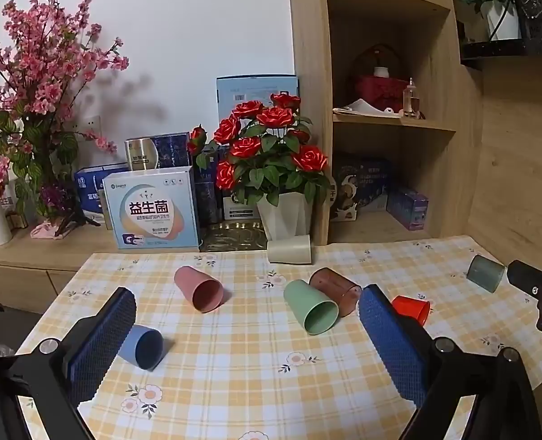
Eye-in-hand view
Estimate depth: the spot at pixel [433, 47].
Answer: approx. 25.0 in
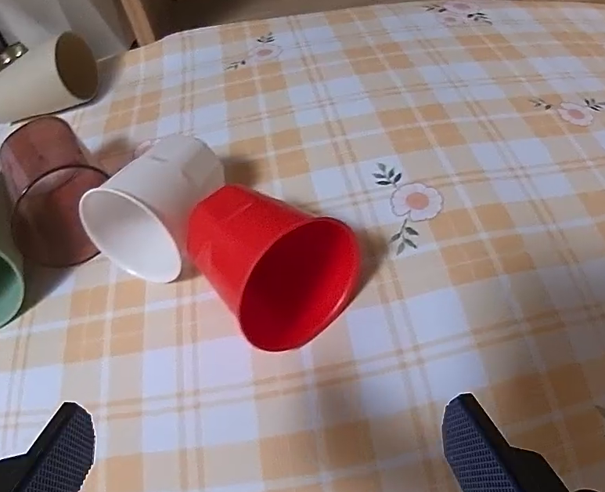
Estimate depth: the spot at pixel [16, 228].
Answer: approx. 9.5 in
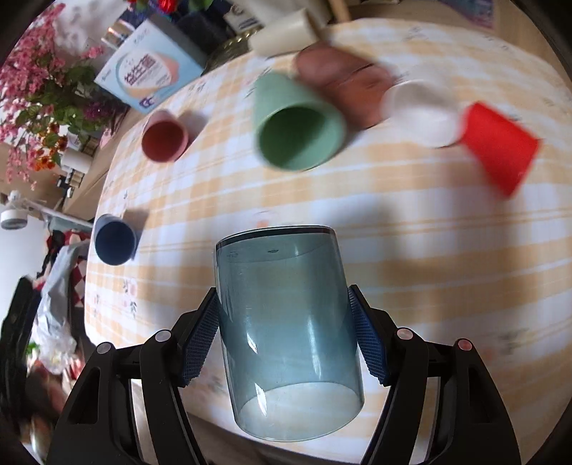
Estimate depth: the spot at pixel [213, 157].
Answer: approx. 10.0 in
